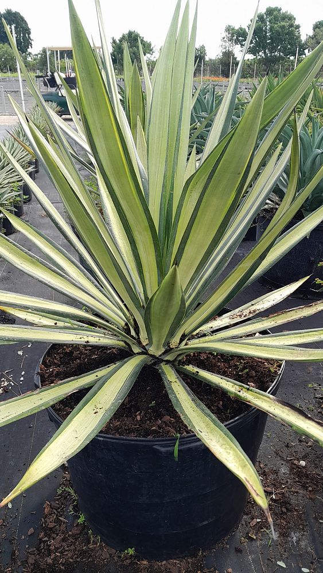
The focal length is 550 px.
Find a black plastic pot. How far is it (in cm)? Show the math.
Position in the image: (162, 489)
Endpoints: (78, 497), (255, 459)
Span in pixels = sqrt((255 - 78)^2 + (497 - 459)^2) = 181 px
True span: about 39.1 cm
Distance = focal length * true span / span in pixels = 550 * 39.1 / 181 = 118.8 cm
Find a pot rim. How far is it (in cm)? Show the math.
Position in the image: (163, 440)
Endpoints: (47, 411), (264, 412)
Span in pixels = sqrt((264 - 47)^2 + (412 - 411)^2) = 217 px
True span: about 43.9 cm
Distance = focal length * true span / span in pixels = 550 * 43.9 / 217 = 111.3 cm
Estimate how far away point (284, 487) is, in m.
1.425
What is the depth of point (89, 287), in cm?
125.6
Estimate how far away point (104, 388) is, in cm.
108.2
